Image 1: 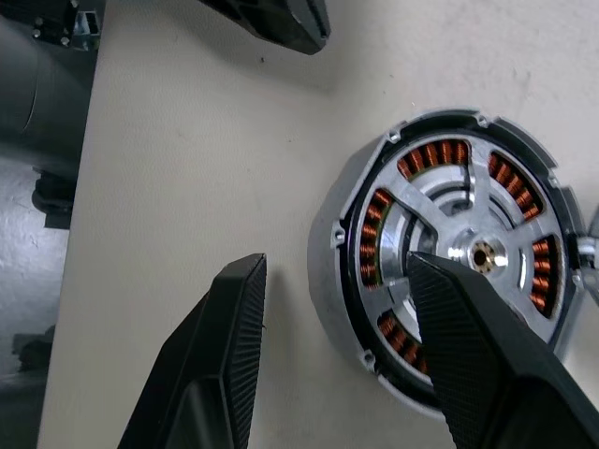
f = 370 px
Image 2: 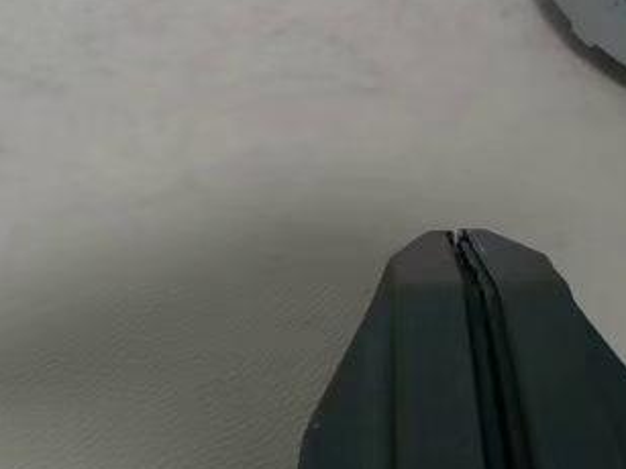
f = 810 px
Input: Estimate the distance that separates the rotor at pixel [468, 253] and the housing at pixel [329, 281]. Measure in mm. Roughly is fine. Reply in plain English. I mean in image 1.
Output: Straight-line distance, the rotor at pixel [468, 253] to the housing at pixel [329, 281]: 44mm.
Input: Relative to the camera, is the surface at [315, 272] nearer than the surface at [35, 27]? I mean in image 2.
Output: Yes
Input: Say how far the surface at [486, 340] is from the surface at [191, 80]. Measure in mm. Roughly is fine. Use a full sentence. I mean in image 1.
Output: As the crow flies, the surface at [486, 340] to the surface at [191, 80] is 107mm.
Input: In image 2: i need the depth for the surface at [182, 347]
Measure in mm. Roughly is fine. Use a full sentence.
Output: The estimated depth of the surface at [182, 347] from the camera is 107mm.
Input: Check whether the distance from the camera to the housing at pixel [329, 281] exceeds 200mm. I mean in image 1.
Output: No
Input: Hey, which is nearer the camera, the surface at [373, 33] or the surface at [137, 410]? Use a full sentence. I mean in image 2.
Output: Of the surface at [137, 410] and the surface at [373, 33], the one nearer the lens is the surface at [137, 410].
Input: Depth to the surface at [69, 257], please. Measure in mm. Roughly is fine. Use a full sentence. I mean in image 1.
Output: The z-distance from the camera to the surface at [69, 257] is 103mm.
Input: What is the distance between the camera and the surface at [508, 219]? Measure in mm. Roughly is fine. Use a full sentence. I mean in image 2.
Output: The distance from the camera to the surface at [508, 219] is 119mm.
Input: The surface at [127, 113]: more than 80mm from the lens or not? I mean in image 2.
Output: Yes
